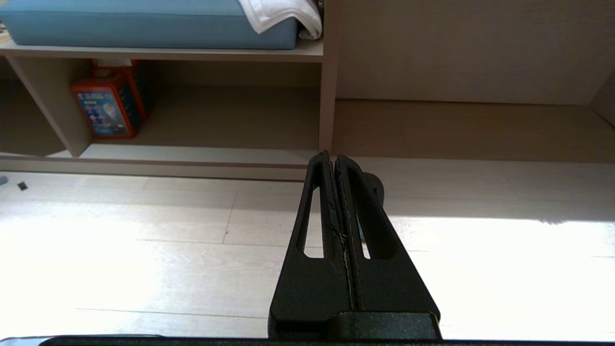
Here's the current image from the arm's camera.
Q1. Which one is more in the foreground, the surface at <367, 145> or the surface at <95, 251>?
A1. The surface at <95, 251>.

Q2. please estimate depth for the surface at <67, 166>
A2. 1029 millimetres.

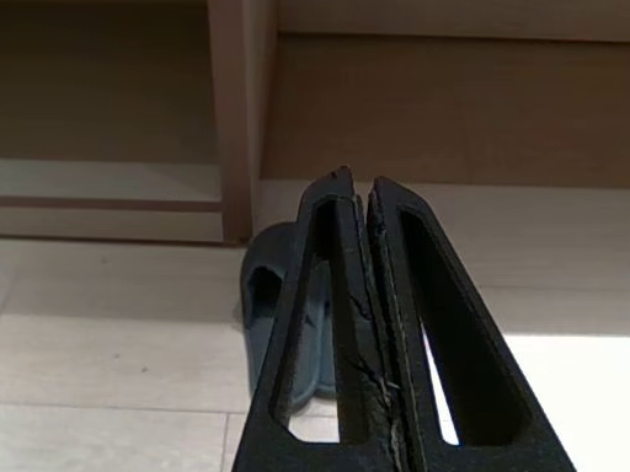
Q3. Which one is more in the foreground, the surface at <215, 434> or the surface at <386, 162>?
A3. The surface at <215, 434>.

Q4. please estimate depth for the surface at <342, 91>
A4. 1275 millimetres.

